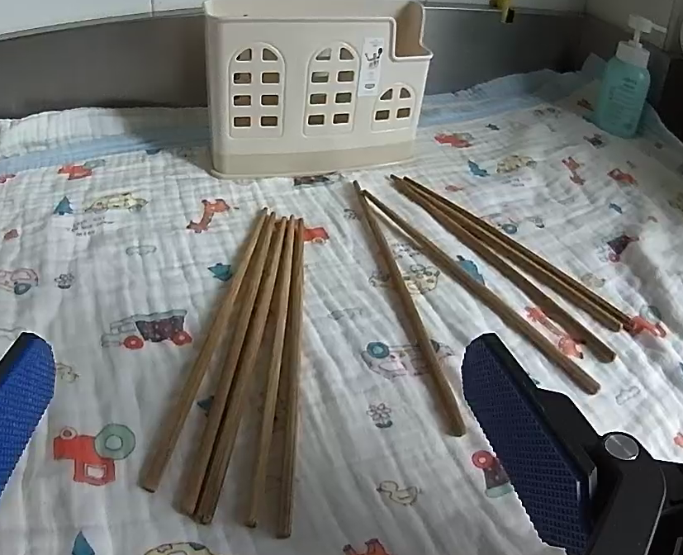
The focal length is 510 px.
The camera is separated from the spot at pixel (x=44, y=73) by 0.40 m.
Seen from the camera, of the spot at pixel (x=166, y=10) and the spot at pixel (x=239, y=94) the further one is the spot at pixel (x=166, y=10).
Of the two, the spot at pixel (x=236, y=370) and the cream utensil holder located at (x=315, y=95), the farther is the cream utensil holder located at (x=315, y=95).
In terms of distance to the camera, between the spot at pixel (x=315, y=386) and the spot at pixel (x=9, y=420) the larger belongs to the spot at pixel (x=315, y=386).
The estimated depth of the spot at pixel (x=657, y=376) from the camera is 0.30 m.
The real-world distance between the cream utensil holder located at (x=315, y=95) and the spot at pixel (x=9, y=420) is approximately 0.36 m.
